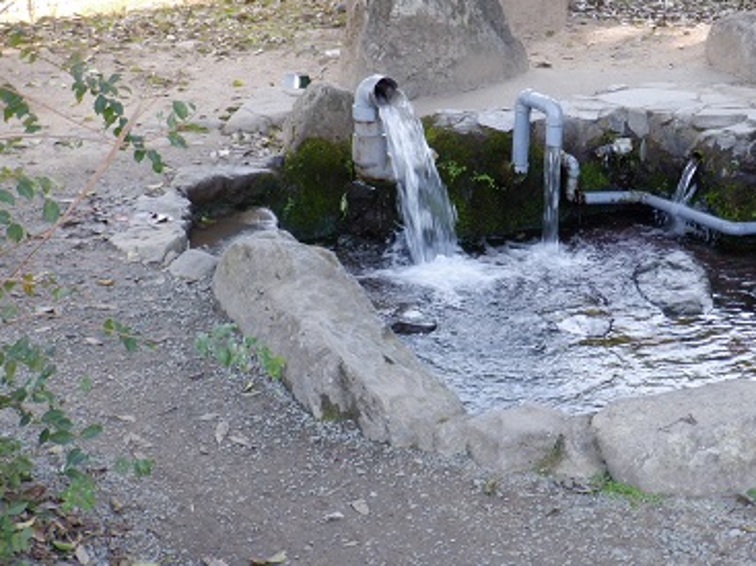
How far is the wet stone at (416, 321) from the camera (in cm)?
631.2
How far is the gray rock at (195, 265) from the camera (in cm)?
602.7
